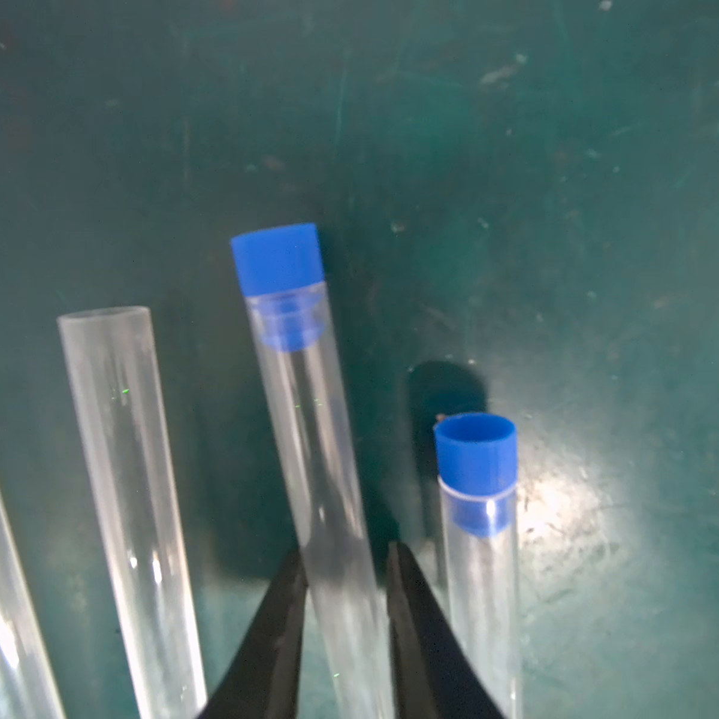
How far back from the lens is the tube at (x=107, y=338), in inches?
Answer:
around 3.0 in
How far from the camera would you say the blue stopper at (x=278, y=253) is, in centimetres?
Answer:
around 6.8 cm
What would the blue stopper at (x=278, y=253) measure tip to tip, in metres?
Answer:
around 0.015 m
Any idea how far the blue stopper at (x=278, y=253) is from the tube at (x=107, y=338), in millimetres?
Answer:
around 37 mm
